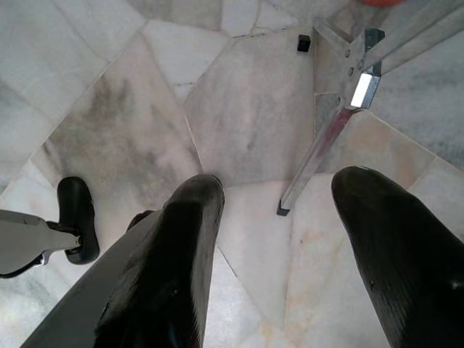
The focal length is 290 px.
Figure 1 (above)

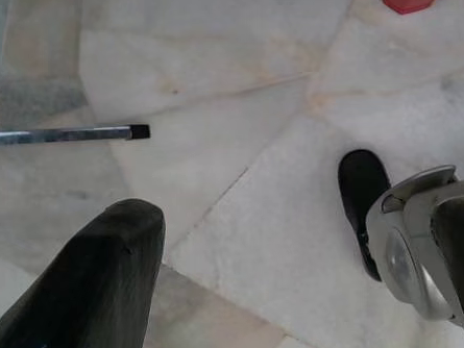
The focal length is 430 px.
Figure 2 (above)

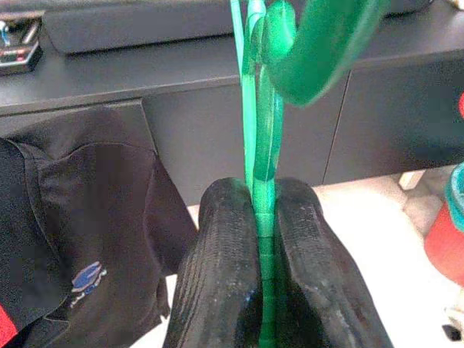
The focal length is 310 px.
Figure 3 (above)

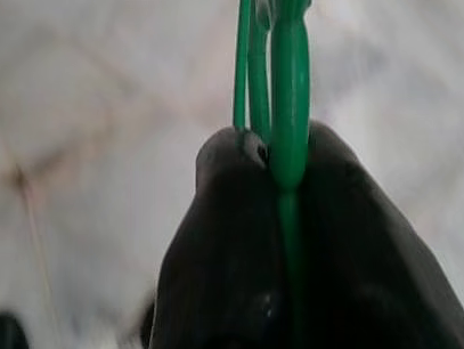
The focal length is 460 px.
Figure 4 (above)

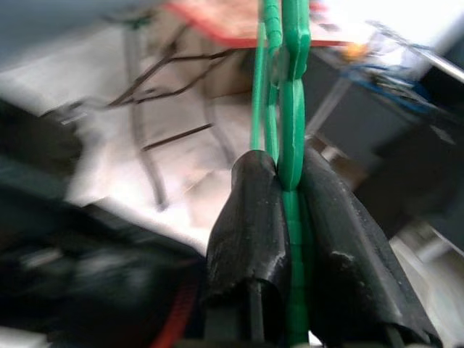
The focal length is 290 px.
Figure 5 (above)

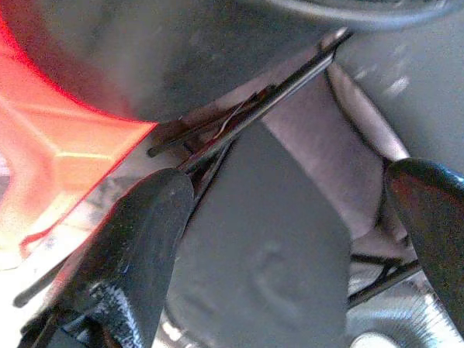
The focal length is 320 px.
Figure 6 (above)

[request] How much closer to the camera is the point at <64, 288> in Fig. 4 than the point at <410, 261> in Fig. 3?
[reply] 9 inches
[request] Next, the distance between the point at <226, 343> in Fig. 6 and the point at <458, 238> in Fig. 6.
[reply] 15 inches
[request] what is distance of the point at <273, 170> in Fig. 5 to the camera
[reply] 3 inches
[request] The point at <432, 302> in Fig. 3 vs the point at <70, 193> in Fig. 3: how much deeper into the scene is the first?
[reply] 22 inches
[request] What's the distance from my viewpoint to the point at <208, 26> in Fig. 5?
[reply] 19 inches
